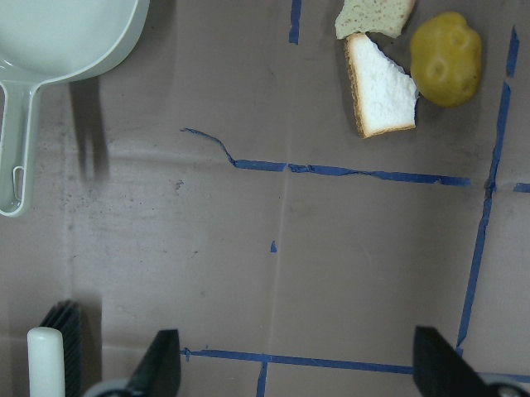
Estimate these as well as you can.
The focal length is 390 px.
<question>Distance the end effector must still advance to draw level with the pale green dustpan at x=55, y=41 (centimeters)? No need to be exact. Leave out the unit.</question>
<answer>28</answer>
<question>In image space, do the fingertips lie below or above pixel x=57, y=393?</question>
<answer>above</answer>
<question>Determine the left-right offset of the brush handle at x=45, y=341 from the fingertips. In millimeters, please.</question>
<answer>left: 255</answer>
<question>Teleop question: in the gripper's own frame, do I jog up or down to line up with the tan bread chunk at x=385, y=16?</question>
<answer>up</answer>
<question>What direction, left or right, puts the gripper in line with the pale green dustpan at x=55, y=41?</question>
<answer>left</answer>
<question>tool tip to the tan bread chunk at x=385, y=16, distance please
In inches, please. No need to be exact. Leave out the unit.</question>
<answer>14</answer>
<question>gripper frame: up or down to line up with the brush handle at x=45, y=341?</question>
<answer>down</answer>
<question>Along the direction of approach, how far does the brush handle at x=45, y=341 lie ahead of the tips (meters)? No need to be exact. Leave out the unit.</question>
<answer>0.25</answer>
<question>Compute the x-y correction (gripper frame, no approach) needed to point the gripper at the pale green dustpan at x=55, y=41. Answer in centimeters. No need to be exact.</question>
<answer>left: 24; up: 20</answer>
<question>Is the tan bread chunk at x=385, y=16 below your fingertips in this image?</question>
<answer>no</answer>
